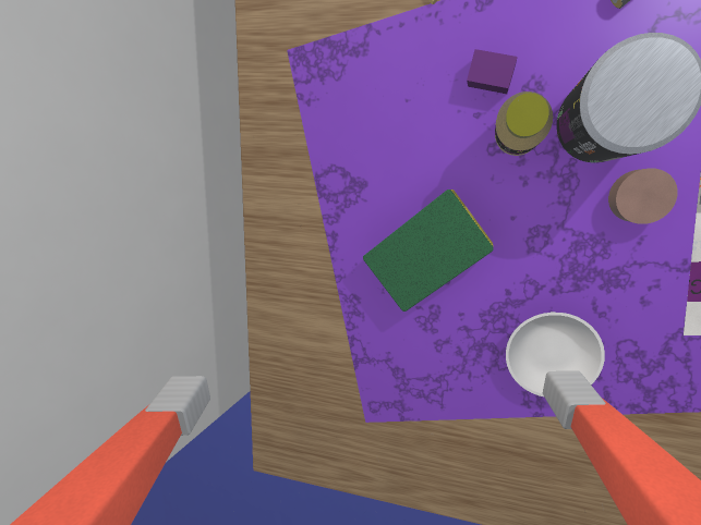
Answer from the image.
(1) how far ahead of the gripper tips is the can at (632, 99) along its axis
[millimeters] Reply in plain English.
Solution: Moving straight along its axis, the tool tip reaches the level of the can at (632, 99) after 188 millimeters.
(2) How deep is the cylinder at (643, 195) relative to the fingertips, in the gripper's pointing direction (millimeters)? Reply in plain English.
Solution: To be level with the cylinder at (643, 195), the gripper must still advance 248 millimeters.
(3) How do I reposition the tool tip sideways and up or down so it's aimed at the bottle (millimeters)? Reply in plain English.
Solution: To aim the arm at the bottle, jog it 110 millimeters right and 73 millimeters up.
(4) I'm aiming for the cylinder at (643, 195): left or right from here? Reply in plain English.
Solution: To grasp the cylinder at (643, 195), the jaws have to slide right.
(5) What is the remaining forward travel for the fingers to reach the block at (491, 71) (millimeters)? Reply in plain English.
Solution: Looking down the gripper's axis, the fingertips are behind the block at (491, 71) by 301 millimeters.
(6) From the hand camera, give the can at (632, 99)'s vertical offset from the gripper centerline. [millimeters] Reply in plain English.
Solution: In tool coordinates, the vertical delta from the gripper's pointing axis to the can at (632, 99) is 88 millimeters up.
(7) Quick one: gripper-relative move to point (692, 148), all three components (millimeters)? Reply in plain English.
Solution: The end effector reaches point (692, 148) with its fingertips after moving 281 millimeters right, 52 millimeters up and 267 millimeters forward.
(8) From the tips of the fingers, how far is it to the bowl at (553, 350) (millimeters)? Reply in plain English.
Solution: The bowl lies roughly 350 millimeters from the fingertips.
